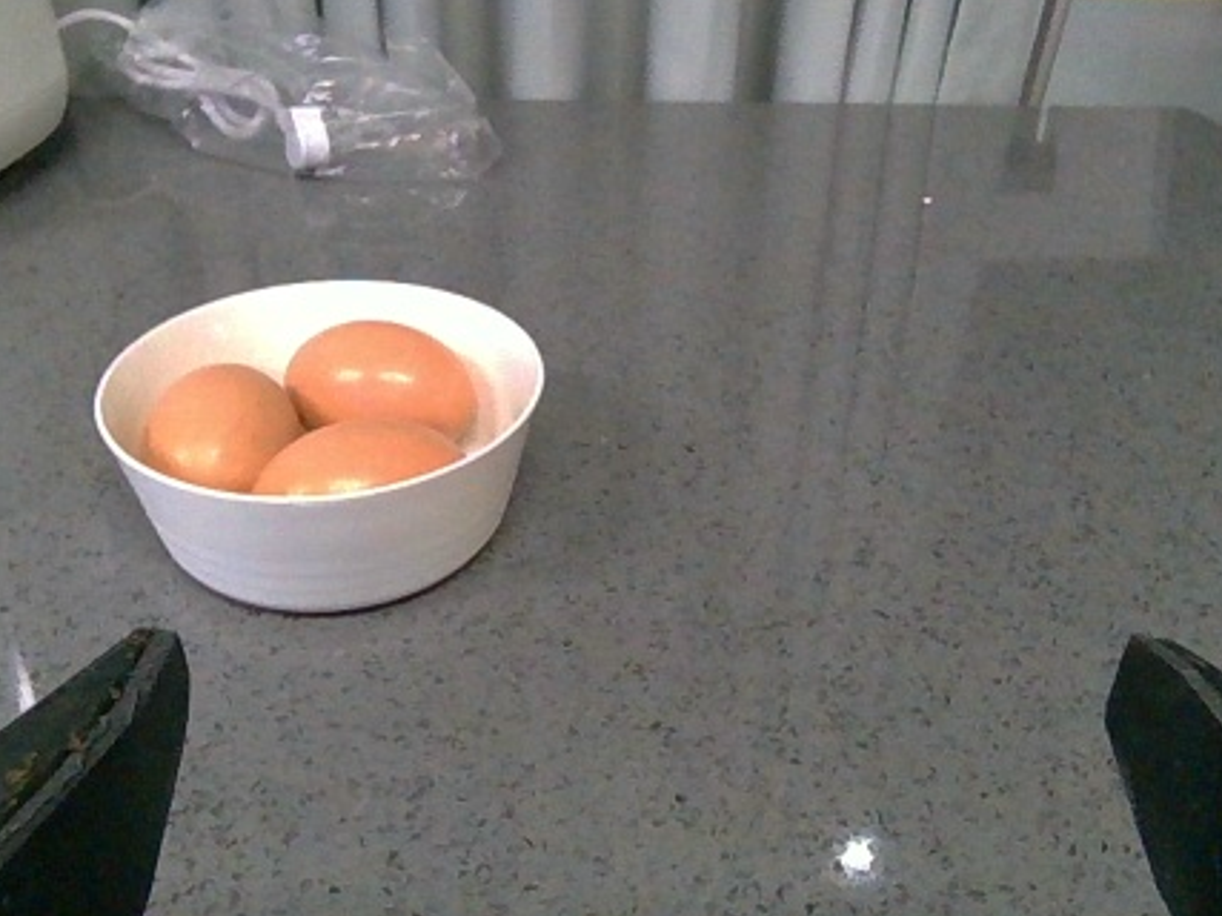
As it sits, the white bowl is 4.6 cm tall.
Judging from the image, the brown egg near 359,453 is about 4.9 cm long.
